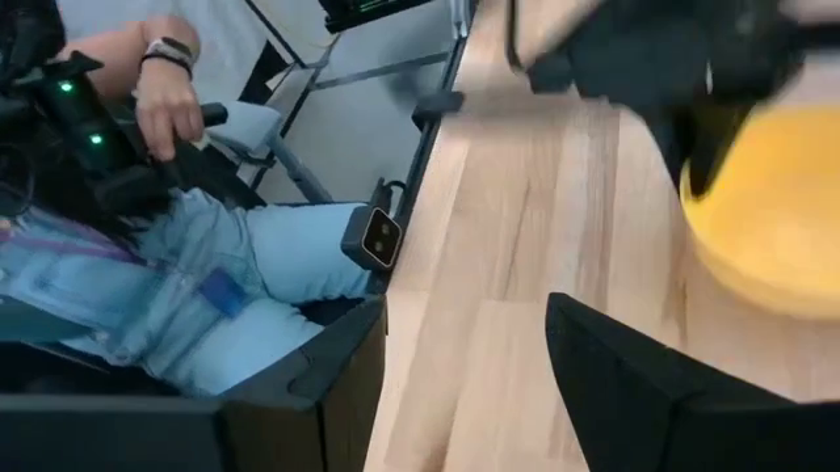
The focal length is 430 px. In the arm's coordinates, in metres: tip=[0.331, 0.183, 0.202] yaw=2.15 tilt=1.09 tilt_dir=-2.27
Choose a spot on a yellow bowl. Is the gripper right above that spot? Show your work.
Yellow bowl: pixel (775, 224)
Where the gripper would land: (600, 452)
Offset right in the picture ≈ 0.133 m
Offset up in the picture ≈ 0.112 m
Picture right, in the arm's axes = (cos(yaw), sin(yaw)) = (cos(2.15), sin(2.15)) = (-0.547, 0.837)
Picture up, in the arm's axes = (-sin(yaw), cos(yaw)) = (-0.837, -0.547)
Move = offset right · picture right + offset up · picture up = 0.133 · (-0.547, 0.837) + 0.112 · (-0.837, -0.547) = (-0.166, 0.050) m
Goal = tip + move = (0.331, 0.183) + (-0.166, 0.050) = (0.165, 0.233) m
Distance to move = √((-0.166)² + 0.050²) = 0.173 m
Lined up (within 0.02 m)? 0.173 ≥ 0.02, so no
